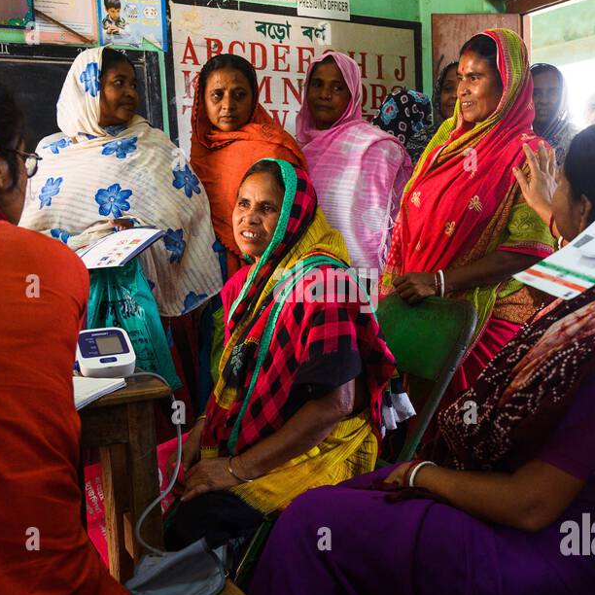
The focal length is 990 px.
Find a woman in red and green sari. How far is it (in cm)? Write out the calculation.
Pixel: (284, 370)
Opposite edges: (250, 534), (303, 173)
Size in pixels = √((303 - 250)² + (534 - 173)²) = 365 px
Physical size ≈ 68.7 cm
Distance from the camera = focal length × physical size / size in pixels = 990 × 68.7 / 365 = 186.3 cm
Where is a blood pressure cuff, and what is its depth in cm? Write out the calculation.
Pixel: (178, 576)
Opposite edges: (123, 585), (224, 567)
Size in pixels = √((224 - 123)² + (585 - 567)²) = 103 px
Physical size ≈ 14.7 cm
Distance from the camera = focal length × physical size / size in pixels = 990 × 14.7 / 103 = 141.3 cm
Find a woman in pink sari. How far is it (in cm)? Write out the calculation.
Pixel: (475, 204)
Opposite edges: (452, 396), (493, 29)
Size in pixels = √((493 - 452)² + (396 - 29)²) = 369 px
Physical size ≈ 100.1 cm
Distance from the camera = focal length × physical size / size in pixels = 990 × 100.1 / 369 = 268.6 cm
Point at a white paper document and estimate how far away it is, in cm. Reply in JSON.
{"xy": [594, 245], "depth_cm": 138.8}
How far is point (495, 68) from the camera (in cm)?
271.5
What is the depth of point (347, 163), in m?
3.354
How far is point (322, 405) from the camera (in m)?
1.801
